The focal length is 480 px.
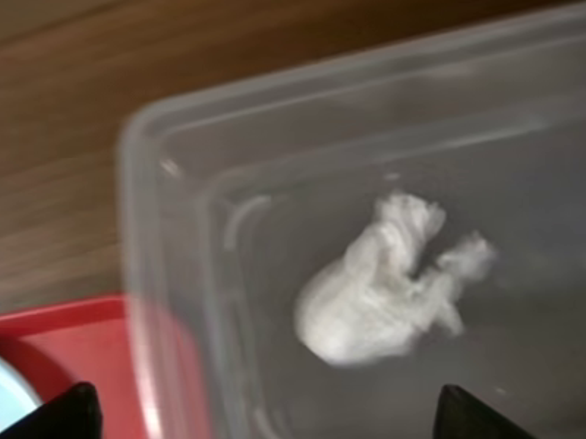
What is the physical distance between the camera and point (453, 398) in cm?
8.8

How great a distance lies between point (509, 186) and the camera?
0.276 m

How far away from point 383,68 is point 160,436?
16.0cm

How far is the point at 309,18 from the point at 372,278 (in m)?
0.176

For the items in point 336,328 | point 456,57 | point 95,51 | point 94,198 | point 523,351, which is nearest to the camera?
point 456,57

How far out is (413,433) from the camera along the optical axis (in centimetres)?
25.2

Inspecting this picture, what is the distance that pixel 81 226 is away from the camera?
0.954 feet

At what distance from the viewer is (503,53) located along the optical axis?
0.186 m

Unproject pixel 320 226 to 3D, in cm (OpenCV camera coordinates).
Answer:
(1.5, 0.4, 27.8)

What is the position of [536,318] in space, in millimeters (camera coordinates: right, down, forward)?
(131, 53, 261)

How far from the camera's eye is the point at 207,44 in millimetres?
311

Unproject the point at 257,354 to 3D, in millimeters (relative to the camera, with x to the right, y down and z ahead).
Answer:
(-20, 76, 264)

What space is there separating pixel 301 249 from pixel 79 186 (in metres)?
0.147

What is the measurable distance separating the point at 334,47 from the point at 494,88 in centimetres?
9.9

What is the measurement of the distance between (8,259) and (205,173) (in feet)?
0.489

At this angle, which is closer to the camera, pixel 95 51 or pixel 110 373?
pixel 110 373

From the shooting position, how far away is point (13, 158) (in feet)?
0.996

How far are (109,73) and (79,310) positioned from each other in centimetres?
15.7

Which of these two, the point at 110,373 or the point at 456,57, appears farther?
the point at 110,373

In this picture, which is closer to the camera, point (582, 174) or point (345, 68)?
point (345, 68)

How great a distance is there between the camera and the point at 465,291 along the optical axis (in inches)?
10.46

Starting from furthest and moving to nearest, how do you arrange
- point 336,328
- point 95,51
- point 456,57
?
point 95,51 > point 336,328 > point 456,57

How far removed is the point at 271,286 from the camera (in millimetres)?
272
